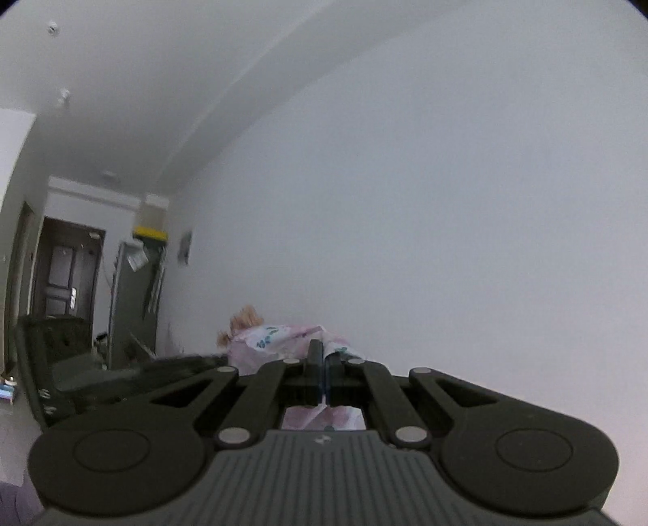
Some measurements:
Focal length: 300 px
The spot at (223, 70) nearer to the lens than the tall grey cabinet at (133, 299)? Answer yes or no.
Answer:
Yes.
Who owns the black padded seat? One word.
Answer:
Unknown
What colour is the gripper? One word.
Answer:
Black
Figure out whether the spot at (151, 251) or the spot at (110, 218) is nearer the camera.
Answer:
The spot at (151, 251).
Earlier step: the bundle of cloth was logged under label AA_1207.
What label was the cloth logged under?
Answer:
The cloth was logged under label AA_1207.
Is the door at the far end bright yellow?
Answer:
No, the door at the far end is dark.
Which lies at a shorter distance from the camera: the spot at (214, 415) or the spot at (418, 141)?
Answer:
The spot at (214, 415).
